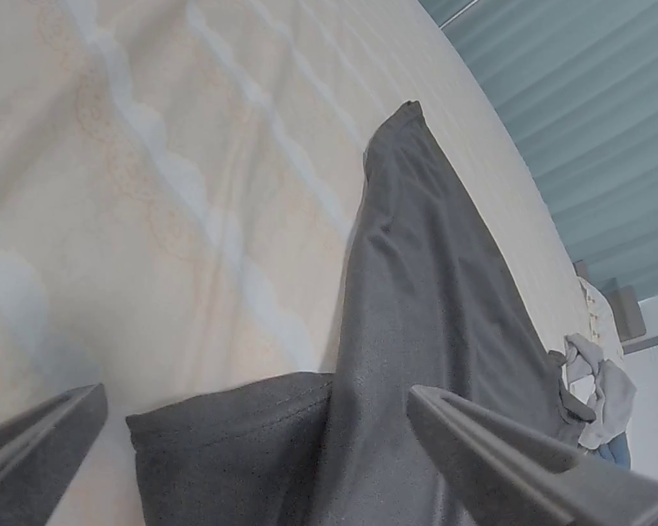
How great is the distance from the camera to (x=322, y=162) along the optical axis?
0.644ft

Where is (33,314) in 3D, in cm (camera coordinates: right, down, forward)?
(-8.3, 1.7, 7.2)

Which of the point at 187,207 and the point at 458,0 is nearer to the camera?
the point at 187,207

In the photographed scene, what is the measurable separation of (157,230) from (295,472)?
10.4 centimetres

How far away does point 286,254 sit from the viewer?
0.153 meters

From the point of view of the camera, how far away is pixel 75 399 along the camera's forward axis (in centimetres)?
6.9

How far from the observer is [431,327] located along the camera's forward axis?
217 mm

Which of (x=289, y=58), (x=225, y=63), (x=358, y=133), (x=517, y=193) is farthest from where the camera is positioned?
(x=517, y=193)

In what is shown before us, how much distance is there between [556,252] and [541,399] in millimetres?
756

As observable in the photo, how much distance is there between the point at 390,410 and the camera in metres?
0.164

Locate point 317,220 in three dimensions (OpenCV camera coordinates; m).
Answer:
(-0.006, -0.022, 0.175)

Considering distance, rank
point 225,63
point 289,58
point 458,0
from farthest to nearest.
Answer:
1. point 458,0
2. point 289,58
3. point 225,63

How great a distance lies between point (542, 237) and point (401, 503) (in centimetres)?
82.5

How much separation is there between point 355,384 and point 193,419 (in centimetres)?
7.6

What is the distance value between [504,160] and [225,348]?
812 millimetres

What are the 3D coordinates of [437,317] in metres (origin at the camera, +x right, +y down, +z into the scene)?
(0.074, 0.037, 0.227)

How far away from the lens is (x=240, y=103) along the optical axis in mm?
160

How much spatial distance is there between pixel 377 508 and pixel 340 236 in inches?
5.46

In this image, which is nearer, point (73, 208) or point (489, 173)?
point (73, 208)

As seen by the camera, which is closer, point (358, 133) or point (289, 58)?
point (289, 58)

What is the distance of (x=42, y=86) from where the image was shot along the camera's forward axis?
3.29 inches

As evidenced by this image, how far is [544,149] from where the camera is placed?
4.477 feet

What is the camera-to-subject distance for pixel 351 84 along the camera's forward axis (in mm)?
264
